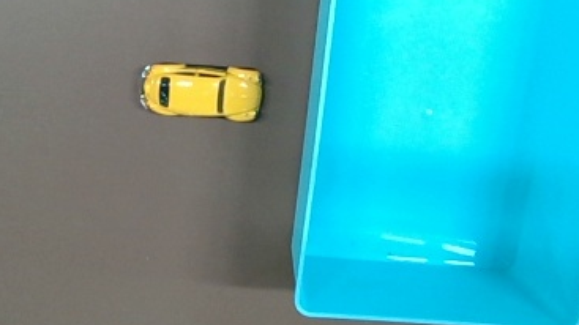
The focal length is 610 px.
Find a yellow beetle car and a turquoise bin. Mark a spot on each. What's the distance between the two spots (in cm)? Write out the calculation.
Yellow beetle car: at (172, 87), depth ≈ 53.2 cm
Turquoise bin: at (481, 43), depth ≈ 54.8 cm
Gap across the image ≈ 28.1 cm
Depth gap = 54.8 − 53.2 = 1.6 cm
Straight-line distance = √(gap across the image² + depth gap²) = √(28.1² + 1.6²) = 28.1 cm
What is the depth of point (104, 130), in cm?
57.4
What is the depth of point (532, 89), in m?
0.56
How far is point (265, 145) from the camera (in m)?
0.58
